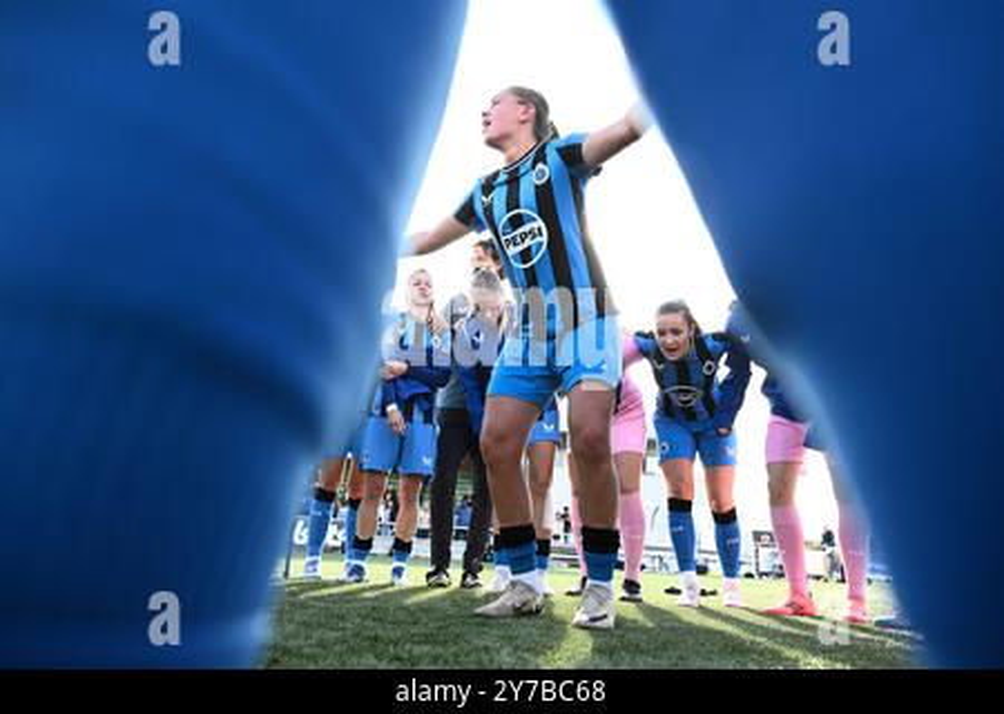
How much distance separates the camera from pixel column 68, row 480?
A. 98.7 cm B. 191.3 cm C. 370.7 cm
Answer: B
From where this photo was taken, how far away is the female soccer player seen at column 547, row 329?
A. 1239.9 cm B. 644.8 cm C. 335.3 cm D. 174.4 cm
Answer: C
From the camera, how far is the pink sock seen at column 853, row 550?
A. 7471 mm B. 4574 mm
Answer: B
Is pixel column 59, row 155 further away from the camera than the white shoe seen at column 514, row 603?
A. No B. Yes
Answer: A
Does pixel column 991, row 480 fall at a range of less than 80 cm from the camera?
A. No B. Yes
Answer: A
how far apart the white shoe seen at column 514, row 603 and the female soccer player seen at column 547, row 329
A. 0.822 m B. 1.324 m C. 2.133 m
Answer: A
